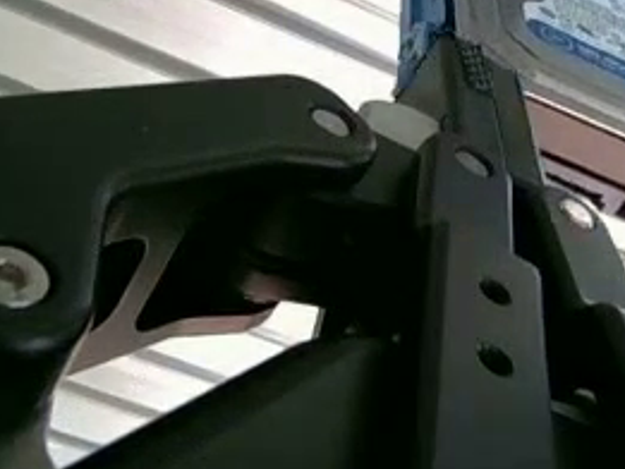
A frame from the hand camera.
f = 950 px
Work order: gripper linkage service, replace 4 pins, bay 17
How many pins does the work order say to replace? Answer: 4 pins
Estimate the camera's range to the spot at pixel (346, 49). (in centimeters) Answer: 37.8 centimeters
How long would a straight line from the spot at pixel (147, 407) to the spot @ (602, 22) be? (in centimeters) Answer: 33.5 centimeters
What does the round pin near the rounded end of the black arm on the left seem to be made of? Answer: It seems to be made of silvery metal.
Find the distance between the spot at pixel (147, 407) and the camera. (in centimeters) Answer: 51.0 centimeters
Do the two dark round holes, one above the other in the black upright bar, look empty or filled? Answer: Empty
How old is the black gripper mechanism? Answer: Can't tell from the photo
